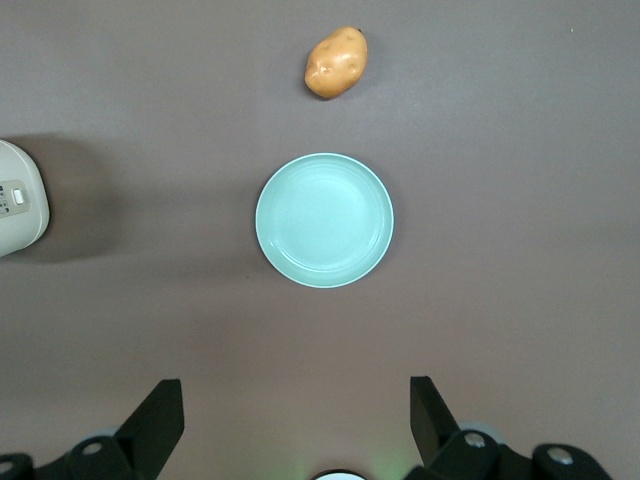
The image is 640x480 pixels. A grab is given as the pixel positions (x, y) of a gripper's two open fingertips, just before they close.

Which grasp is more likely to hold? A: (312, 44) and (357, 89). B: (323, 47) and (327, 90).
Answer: A

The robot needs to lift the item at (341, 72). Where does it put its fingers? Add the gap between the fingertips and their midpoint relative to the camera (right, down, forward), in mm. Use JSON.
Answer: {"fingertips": [[317, 36], [354, 94]], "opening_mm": 86, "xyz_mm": [16, -228, 501]}

